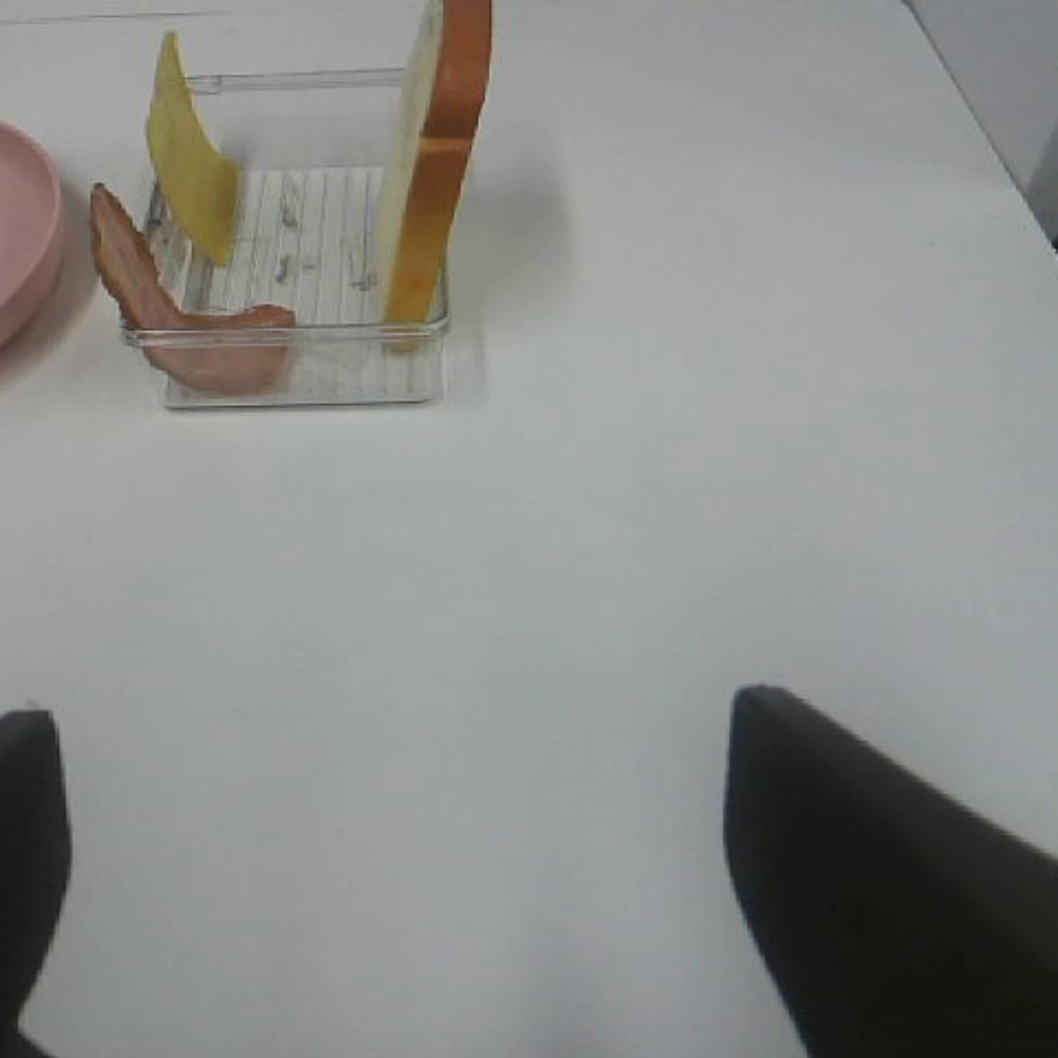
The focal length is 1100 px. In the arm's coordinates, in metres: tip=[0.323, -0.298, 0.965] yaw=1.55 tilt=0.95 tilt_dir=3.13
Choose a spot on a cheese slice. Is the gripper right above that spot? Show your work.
Cheese slice: at (444, 82)
Spot straight below the gripper: (385, 1053)
Offset right in the picture ≈ 0.026 m
Offset up in the picture ≈ 0.310 m
Picture right, in the arm's axes = (cos(yaw), sin(yaw)) = (cos(1.55), sin(1.55)) = (0.021, 1.000)
Picture up, in the arm's axes = (-sin(yaw), cos(yaw)) = (-1.000, 0.021)
Move = offset right × picture right + offset up × picture up = 0.026 × (0.021, 1.000) + 0.310 × (-1.000, 0.021) = (-0.309, 0.033) m
Goal = tip + move = (0.323, -0.298) + (-0.309, 0.033) = (0.014, -0.265) m
Distance to move = √((-0.309)² + 0.033²) = 0.311 m
Lined up (within 0.02 m)? 0.311 ≥ 0.02, so no
